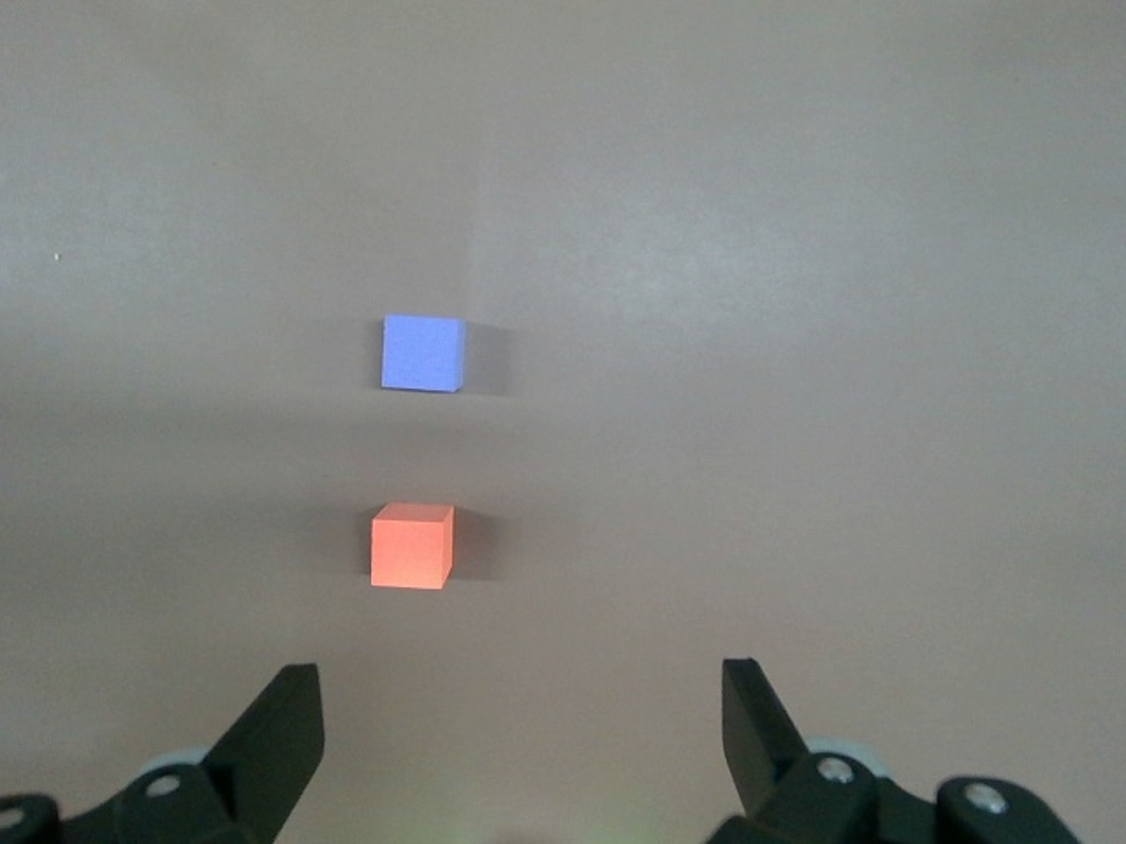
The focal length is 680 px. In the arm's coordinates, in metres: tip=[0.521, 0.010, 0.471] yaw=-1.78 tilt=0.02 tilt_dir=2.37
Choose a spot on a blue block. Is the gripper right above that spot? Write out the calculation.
Blue block: at (424, 347)
Where the gripper would land: (555, 423)
Gap right in the picture ≈ -0.105 m
Gap up in the picture ≈ 0.074 m
Picture right, in the arm's axes = (cos(yaw), sin(yaw)) = (cos(-1.78), sin(-1.78)) = (-0.208, -0.978)
Picture up, in the arm's axes = (-sin(yaw), cos(yaw)) = (0.978, -0.208)
Move = gap right × picture right + gap up × picture up = -0.105 × (-0.208, -0.978) + 0.074 × (0.978, -0.208) = (0.094, 0.087) m
New position = tip + move = (0.521, 0.010) + (0.094, 0.087) = (0.615, 0.097) m
Distance to move = √(0.094² + 0.087²) = 0.128 m
Lined up (within 0.02 m)? 0.128 ≥ 0.02, so no
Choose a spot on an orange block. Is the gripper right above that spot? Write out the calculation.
Orange block: at (412, 535)
Where the gripper would land: (555, 423)
Gap right in the picture ≈ -0.124 m
Gap up in the picture ≈ -0.088 m
Picture right, in the arm's axes = (cos(yaw), sin(yaw)) = (cos(-1.78), sin(-1.78)) = (-0.208, -0.978)
Picture up, in the arm's axes = (-sin(yaw), cos(yaw)) = (0.978, -0.208)
Move = gap right × picture right + gap up × picture up = -0.124 × (-0.208, -0.978) + (-0.088) × (0.978, -0.208) = (-0.060, 0.140) m
New position = tip + move = (0.521, 0.010) + (-0.060, 0.140) = (0.461, 0.150) m
Distance to move = √((-0.060)² + 0.140²) = 0.152 m
Lined up (within 0.02 m)? 0.152 ≥ 0.02, so no
